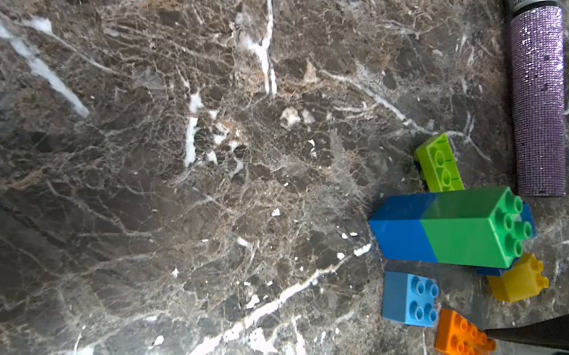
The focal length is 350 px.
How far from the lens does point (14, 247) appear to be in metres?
0.126

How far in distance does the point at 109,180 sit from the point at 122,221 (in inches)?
0.76

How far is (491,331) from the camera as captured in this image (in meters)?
0.317

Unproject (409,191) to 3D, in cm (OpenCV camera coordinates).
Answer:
(9.8, 1.1, 30.1)

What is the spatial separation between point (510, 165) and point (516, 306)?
0.136m

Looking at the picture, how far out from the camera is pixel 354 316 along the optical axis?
246mm

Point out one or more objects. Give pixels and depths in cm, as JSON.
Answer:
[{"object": "lime brick", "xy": [439, 162], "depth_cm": 31.3}, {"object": "blue-and-green stem", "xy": [452, 226], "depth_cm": 22.3}]

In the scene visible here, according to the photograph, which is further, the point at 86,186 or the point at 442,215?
the point at 442,215

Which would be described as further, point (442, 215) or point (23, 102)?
point (442, 215)

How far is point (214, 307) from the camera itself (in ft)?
0.592

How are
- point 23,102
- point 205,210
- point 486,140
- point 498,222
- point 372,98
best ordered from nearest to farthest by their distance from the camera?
point 23,102 < point 205,210 < point 498,222 < point 372,98 < point 486,140

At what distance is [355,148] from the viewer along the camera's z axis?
0.265 m

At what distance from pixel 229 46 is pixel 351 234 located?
143 mm

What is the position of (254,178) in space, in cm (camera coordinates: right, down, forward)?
(-1.9, 0.1, 20.7)

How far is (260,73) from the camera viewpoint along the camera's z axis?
0.219 metres

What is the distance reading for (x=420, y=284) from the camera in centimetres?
25.8

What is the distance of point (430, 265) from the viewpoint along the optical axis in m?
0.307

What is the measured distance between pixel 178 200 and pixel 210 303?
5.5 centimetres
